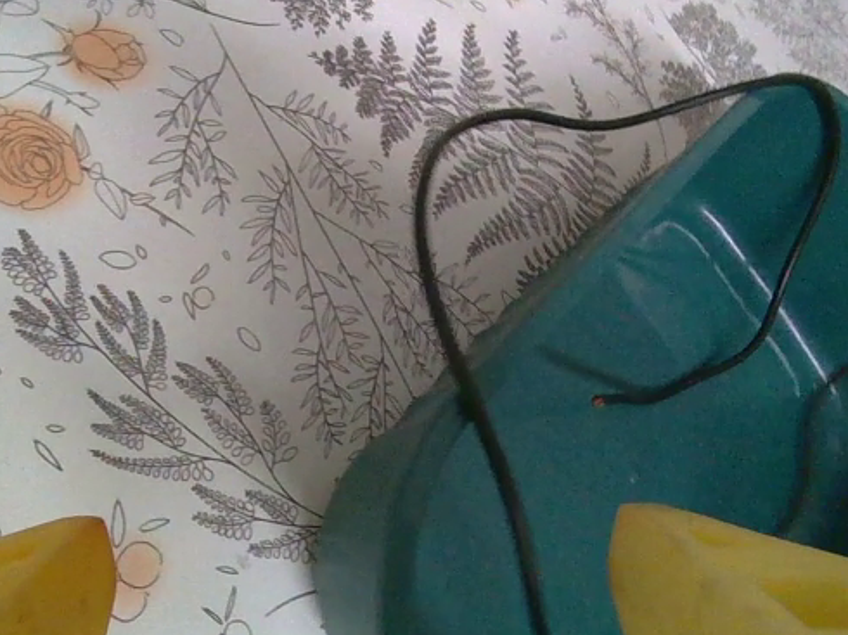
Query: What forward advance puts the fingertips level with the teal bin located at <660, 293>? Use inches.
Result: 6.1 in
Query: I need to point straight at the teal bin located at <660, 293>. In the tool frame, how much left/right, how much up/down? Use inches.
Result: right 4.4 in and down 1.4 in
